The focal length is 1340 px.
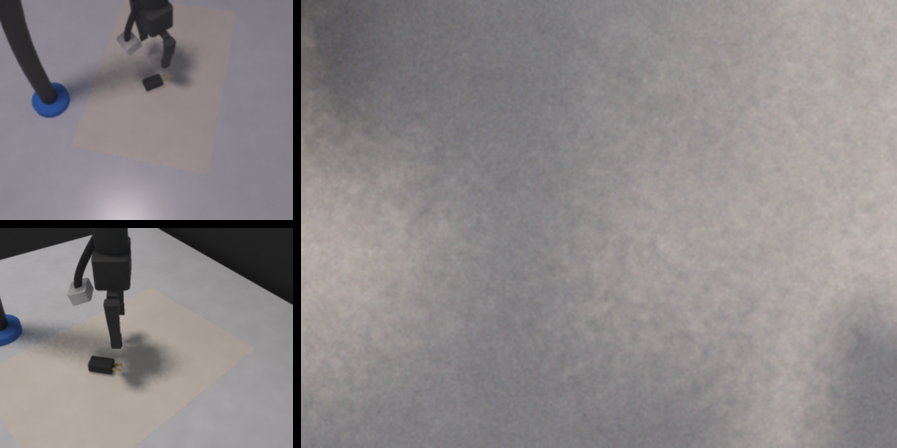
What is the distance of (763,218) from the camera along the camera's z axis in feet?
0.498

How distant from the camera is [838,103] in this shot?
5.83 inches

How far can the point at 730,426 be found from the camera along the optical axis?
6.31 inches

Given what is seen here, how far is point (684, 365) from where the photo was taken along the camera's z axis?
0.516 ft

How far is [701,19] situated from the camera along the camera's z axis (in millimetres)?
144

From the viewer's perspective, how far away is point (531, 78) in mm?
144

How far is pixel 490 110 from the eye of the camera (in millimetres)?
145

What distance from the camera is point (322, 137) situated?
0.145 m
